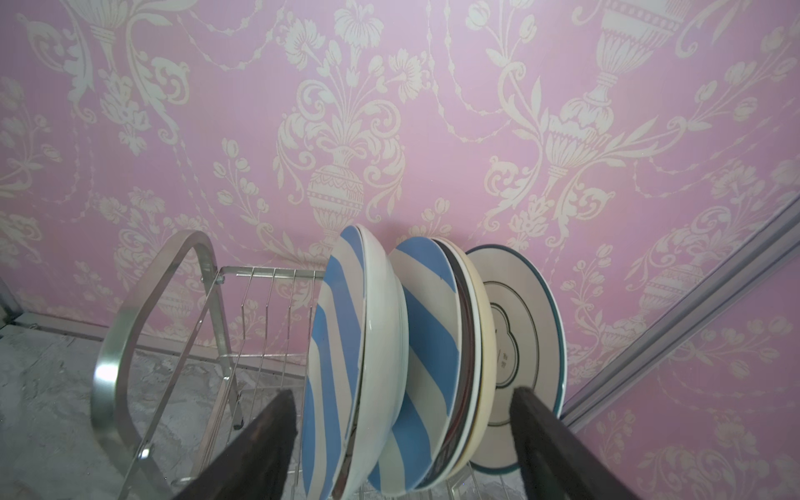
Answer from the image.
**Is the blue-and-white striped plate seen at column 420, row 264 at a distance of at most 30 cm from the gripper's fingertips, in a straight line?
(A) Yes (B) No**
A

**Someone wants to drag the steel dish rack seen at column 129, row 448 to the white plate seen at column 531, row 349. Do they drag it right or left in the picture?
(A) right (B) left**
A

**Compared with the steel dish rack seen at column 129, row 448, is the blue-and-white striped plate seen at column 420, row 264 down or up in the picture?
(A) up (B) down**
A

